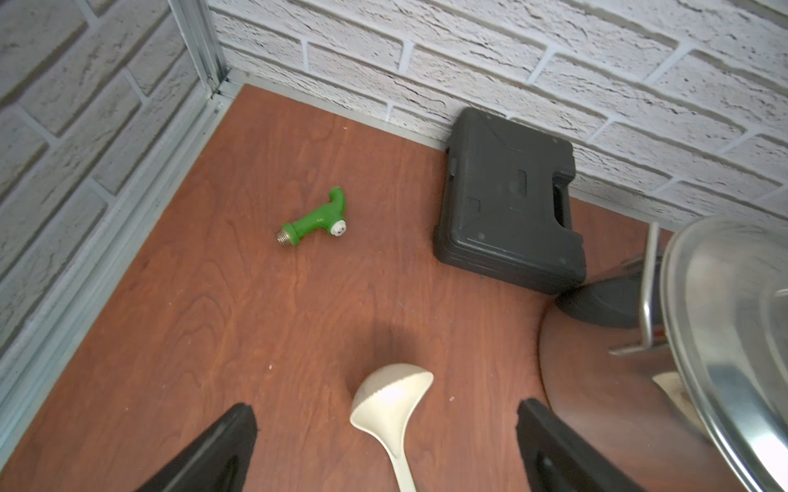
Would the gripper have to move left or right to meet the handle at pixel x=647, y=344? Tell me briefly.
Right, as far as I can tell.
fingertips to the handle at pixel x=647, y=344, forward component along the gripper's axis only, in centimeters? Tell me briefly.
10.5 cm.
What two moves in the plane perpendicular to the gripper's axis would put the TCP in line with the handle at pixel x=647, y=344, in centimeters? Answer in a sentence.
Move the gripper 20.9 cm to the right and 7.3 cm down.
